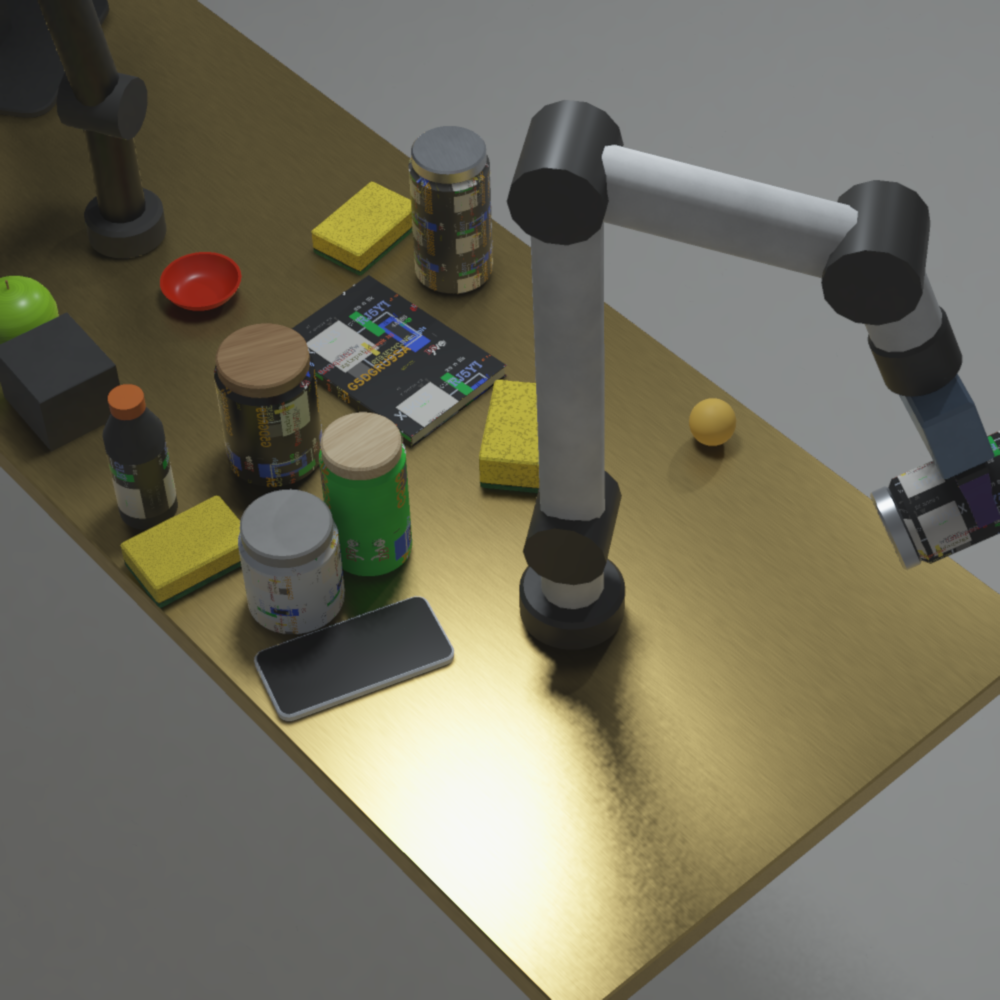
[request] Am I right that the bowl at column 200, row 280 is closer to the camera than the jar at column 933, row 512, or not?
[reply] No.
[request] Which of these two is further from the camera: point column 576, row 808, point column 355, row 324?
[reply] point column 355, row 324
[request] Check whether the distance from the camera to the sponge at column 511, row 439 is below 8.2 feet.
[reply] Yes.
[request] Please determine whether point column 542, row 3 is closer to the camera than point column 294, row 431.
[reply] No.
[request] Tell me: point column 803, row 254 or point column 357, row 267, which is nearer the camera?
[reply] point column 803, row 254
